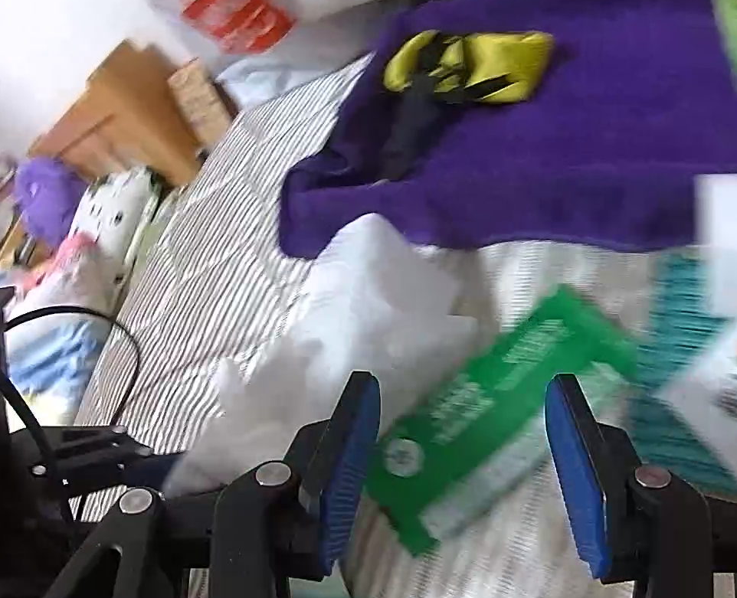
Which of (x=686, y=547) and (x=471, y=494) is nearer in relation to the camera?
(x=686, y=547)

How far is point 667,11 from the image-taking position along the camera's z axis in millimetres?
226

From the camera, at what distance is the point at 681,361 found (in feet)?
0.449

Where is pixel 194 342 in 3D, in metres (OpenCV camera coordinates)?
(-0.131, 0.033, 0.334)

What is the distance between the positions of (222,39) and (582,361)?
0.417 meters

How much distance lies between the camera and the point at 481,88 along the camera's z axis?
0.257m

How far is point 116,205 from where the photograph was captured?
1.179 meters

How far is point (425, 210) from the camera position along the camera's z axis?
8.94 inches

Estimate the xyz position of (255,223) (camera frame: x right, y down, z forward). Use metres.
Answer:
(-0.092, -0.058, 0.367)

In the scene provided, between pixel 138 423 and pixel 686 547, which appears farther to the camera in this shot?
pixel 138 423

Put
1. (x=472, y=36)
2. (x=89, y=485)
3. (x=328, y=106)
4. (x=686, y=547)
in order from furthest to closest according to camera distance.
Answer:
(x=328, y=106) > (x=472, y=36) > (x=89, y=485) > (x=686, y=547)

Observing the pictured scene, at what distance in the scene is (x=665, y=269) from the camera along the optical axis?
0.523 feet

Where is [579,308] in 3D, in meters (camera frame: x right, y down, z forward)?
(0.089, 0.005, 0.185)

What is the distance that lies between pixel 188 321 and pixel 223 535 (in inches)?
12.18

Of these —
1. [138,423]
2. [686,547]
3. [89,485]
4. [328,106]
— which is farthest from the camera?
[328,106]

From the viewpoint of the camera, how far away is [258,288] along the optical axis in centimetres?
32.0

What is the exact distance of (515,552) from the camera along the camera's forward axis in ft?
0.505

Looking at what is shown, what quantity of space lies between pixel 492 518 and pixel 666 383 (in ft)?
0.275

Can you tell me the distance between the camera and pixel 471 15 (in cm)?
30.9

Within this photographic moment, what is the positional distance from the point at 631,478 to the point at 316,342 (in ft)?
0.366

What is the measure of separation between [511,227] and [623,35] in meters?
0.176

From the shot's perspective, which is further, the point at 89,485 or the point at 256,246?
the point at 256,246

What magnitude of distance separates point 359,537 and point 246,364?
5.41 inches
